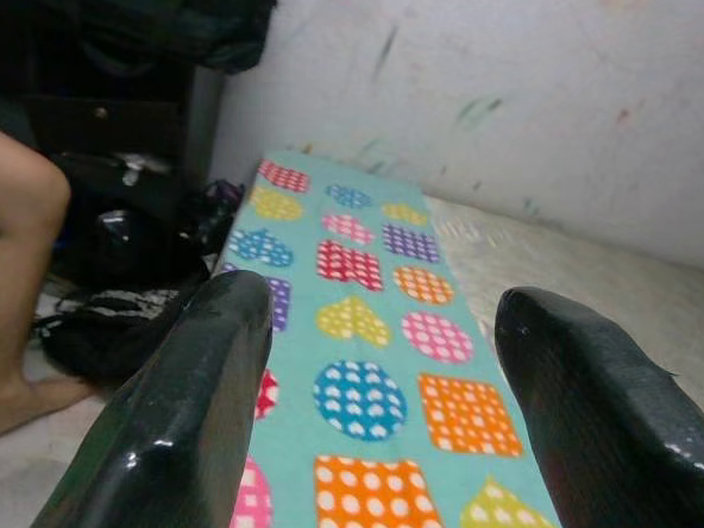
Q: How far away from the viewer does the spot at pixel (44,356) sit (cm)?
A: Depth: 103.4 cm.
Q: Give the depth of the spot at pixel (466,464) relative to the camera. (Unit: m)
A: I'd say 0.600 m.
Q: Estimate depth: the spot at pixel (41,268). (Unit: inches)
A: I'd estimate 32.5 in.
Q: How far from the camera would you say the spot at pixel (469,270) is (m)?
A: Approximately 1.083 m.
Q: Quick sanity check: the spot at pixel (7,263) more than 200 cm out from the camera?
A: No
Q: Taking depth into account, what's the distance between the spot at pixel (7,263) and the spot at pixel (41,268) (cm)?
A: They're about 4.7 cm apart.
